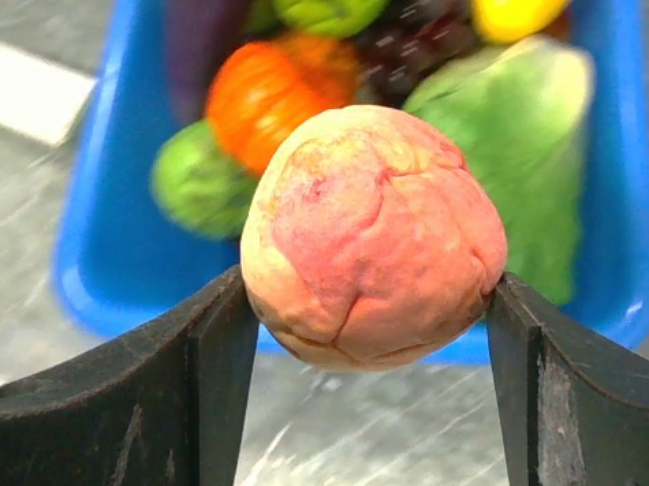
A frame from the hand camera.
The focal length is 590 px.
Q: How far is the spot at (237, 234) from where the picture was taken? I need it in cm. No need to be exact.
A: 36 centimeters
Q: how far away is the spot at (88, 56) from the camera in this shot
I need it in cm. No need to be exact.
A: 52 centimeters
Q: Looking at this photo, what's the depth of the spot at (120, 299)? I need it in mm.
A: 334 millimeters
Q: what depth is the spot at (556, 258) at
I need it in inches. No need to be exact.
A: 11 inches
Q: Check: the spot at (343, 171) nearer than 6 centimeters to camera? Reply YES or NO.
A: NO
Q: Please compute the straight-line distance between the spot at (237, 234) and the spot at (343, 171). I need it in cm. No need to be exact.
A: 25 centimeters
